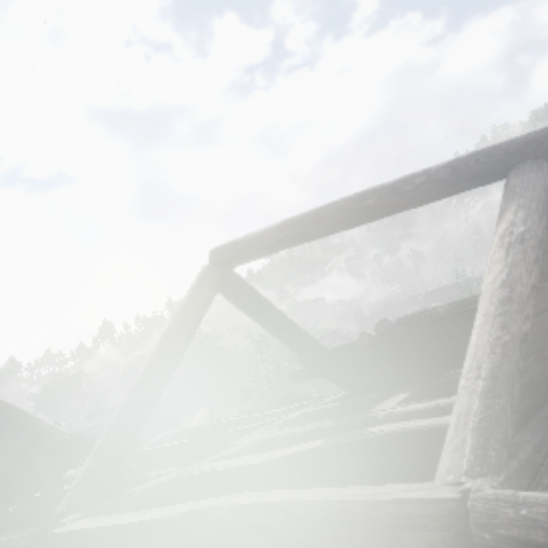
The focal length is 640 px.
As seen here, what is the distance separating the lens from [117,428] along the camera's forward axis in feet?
25.8

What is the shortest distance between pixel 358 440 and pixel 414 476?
0.65 meters

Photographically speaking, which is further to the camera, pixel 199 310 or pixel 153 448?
pixel 153 448

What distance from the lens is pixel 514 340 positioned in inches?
224

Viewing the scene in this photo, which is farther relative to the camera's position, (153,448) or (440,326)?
(153,448)

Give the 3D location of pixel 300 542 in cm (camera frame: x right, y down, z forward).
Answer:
(17, 205, 479)

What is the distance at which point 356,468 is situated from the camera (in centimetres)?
700

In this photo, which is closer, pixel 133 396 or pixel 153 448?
pixel 133 396

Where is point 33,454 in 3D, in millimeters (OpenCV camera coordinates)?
(-3202, 2420, 7875)

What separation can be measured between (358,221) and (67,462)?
541 centimetres

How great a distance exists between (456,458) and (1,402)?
530 inches

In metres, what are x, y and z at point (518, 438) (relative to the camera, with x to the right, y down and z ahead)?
(1.82, 1.32, 5.35)

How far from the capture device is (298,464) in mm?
7321

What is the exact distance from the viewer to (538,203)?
7461 mm

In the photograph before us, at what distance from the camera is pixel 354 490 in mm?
4862

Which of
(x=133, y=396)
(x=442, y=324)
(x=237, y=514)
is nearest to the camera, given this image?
(x=237, y=514)

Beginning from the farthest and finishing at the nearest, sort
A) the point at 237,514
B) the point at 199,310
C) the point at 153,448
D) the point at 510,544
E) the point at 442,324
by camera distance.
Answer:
the point at 153,448 > the point at 442,324 > the point at 199,310 > the point at 237,514 > the point at 510,544

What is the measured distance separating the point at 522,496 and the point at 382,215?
5623mm

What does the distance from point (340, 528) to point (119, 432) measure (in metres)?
4.02

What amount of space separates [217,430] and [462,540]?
12354mm

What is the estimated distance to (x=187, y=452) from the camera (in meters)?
13.4

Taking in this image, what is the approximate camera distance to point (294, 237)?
10.1 m

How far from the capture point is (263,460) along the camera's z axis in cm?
759
